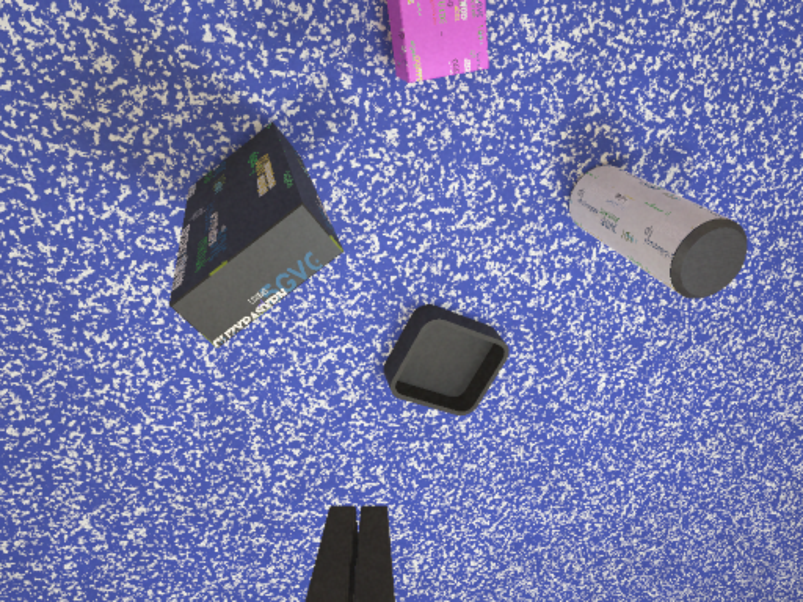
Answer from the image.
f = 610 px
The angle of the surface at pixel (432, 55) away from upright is 90 deg.
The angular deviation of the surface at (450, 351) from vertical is 90 deg.
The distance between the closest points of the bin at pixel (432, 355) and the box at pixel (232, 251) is 152 millimetres.
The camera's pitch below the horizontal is 59 deg.
